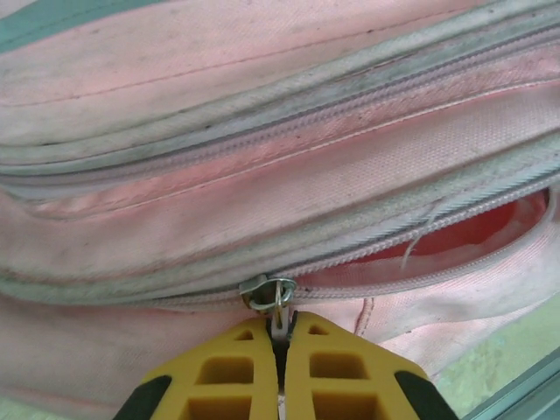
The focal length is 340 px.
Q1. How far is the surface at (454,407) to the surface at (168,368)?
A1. 28cm

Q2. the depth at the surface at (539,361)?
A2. 30cm

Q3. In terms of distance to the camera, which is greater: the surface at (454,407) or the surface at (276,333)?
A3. the surface at (454,407)

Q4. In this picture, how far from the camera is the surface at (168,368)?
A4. 7cm

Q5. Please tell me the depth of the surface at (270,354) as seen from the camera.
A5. 7cm

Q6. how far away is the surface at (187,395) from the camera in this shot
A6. 6cm

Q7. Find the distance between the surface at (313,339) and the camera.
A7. 8cm

